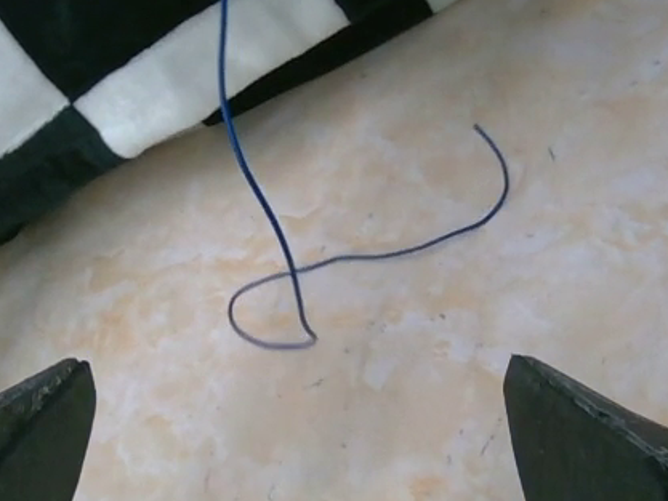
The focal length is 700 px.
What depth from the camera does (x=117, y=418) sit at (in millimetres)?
372

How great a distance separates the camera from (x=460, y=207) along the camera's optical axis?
31.7 cm

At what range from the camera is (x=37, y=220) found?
20.10 inches

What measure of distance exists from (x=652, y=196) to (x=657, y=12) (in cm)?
9.3

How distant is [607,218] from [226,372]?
19.1 centimetres

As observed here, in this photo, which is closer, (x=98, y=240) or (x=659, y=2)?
(x=659, y=2)

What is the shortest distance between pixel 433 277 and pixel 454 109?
0.09 metres

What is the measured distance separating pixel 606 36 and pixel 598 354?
151mm

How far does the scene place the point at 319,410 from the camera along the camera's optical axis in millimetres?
307

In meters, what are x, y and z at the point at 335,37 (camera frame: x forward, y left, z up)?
(0.377, -0.001, 0.114)

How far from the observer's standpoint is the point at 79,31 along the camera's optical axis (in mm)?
340

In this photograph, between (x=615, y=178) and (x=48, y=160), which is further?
(x=48, y=160)

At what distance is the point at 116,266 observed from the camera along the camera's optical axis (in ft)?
1.43

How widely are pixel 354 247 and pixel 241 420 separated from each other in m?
0.10

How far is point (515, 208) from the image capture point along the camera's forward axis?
0.30 m

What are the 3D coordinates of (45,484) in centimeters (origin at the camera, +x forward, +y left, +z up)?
(11.8, 5.1, -4.1)

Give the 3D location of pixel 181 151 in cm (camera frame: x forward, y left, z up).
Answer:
(45.1, 9.9, 6.4)

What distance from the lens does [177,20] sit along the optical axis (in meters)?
0.34

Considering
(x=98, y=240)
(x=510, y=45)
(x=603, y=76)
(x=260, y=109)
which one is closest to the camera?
(x=603, y=76)

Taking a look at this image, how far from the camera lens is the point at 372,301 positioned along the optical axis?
1.044 feet

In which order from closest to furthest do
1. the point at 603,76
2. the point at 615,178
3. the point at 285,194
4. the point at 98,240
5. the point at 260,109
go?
the point at 615,178
the point at 603,76
the point at 285,194
the point at 260,109
the point at 98,240

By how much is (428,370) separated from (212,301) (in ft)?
0.45
